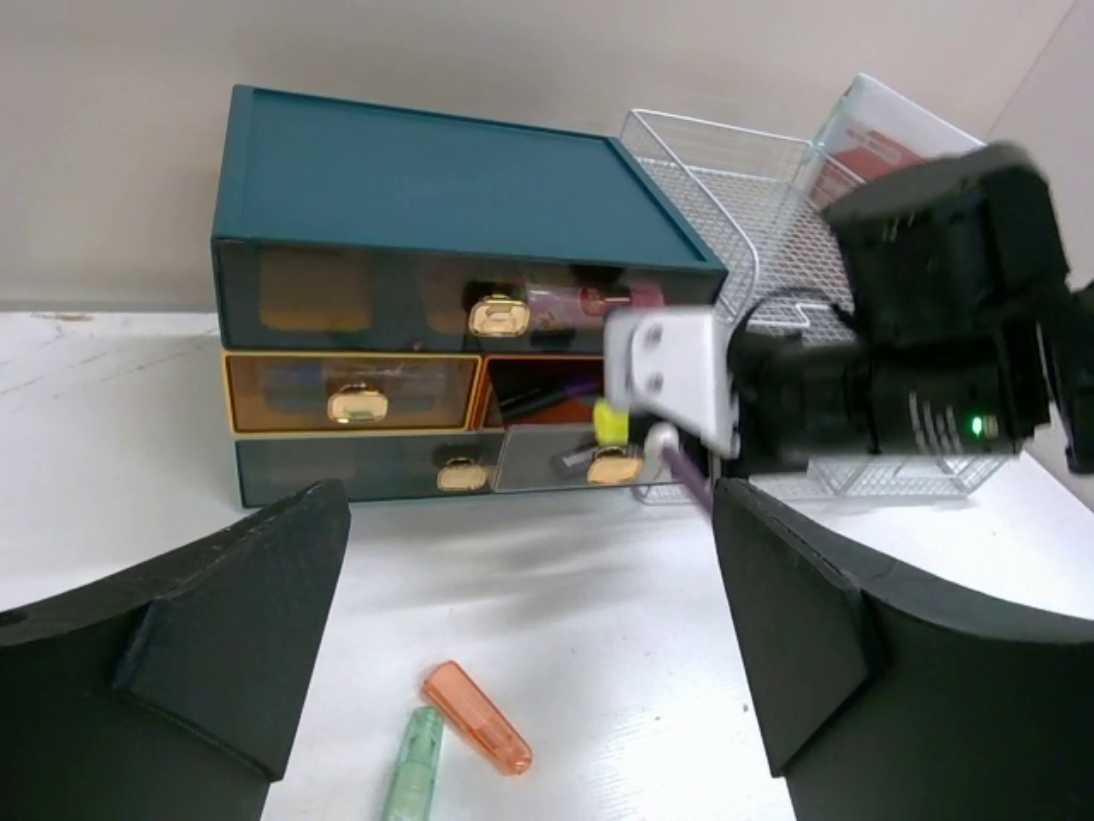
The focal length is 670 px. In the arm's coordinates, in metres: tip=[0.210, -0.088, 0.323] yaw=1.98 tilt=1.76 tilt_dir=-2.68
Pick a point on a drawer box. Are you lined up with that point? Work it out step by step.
Drawer box: pixel (378, 230)
Spot straight below the gripper: below the image
Error right in the image ≈ -0.082 m
Error up in the image ≈ 0.271 m
Image right, in the arm's axes = (cos(yaw), sin(yaw)) = (cos(1.98), sin(1.98)) = (-0.398, 0.917)
Image up, in the arm's axes = (-sin(yaw), cos(yaw)) = (-0.917, -0.398)
Move = error right × image right + error up × image up = -0.082 × (-0.398, 0.917) + 0.271 × (-0.917, -0.398) = (-0.216, -0.183) m
Target = tip + move = (0.210, -0.088) + (-0.216, -0.183) = (-0.006, -0.271) m
Distance to move = √((-0.216)² + (-0.183)²) = 0.283 m
Lined up (within 0.02 m)? 0.283 ≥ 0.02, so no
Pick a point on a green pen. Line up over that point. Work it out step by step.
Green pen: pixel (407, 791)
Spot straight below the gripper: below the image
Error right in the image ≈ -0.009 m
Error up in the image ≈ 0.050 m
Image right, in the arm's axes = (cos(yaw), sin(yaw)) = (cos(1.98), sin(1.98)) = (-0.398, 0.917)
Image up, in the arm's axes = (-sin(yaw), cos(yaw)) = (-0.917, -0.398)
Move = error right × image right + error up × image up = -0.009 × (-0.398, 0.917) + 0.050 × (-0.917, -0.398) = (-0.042, -0.028) m
Target = tip + move = (0.210, -0.088) + (-0.042, -0.028) = (0.168, -0.116) m
Distance to move = √((-0.042)² + (-0.028)²) = 0.050 m
Lined up already (within 0.02 m)? 0.050 ≥ 0.02, so no
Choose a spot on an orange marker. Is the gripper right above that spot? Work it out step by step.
Orange marker: pixel (457, 696)
Spot straight below the gripper: below the image
Error right in the image ≈ 0.012 m
Error up in the image ≈ 0.108 m
Image right, in the arm's axes = (cos(yaw), sin(yaw)) = (cos(1.98), sin(1.98)) = (-0.398, 0.917)
Image up, in the arm's axes = (-sin(yaw), cos(yaw)) = (-0.917, -0.398)
Move = error right × image right + error up × image up = 0.012 × (-0.398, 0.917) + 0.108 × (-0.917, -0.398) = (-0.104, -0.032) m
Target = tip + move = (0.210, -0.088) + (-0.104, -0.032) = (0.106, -0.120) m
Distance to move = √((-0.104)² + (-0.032)²) = 0.109 m
Lined up (within 0.02 m)? 0.109 ≥ 0.02, so no
